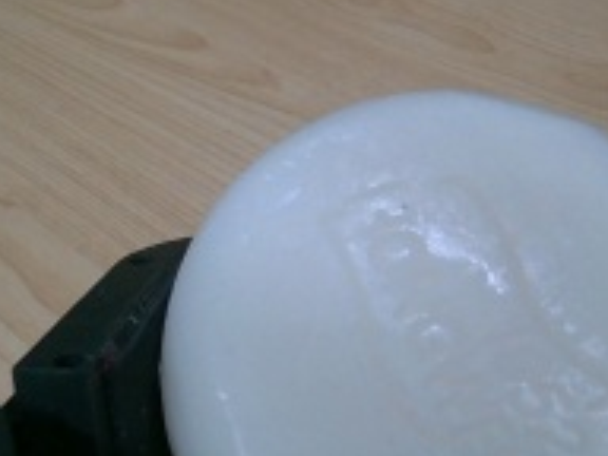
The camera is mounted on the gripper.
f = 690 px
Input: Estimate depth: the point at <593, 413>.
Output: 6.3 centimetres.
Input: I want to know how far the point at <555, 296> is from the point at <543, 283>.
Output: 0.2 centimetres.
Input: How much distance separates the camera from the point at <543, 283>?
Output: 6.9 centimetres.
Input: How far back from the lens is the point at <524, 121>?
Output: 7.9 centimetres.
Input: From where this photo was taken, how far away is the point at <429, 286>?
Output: 7.0 centimetres.
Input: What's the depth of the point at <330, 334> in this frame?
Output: 6.9 centimetres.
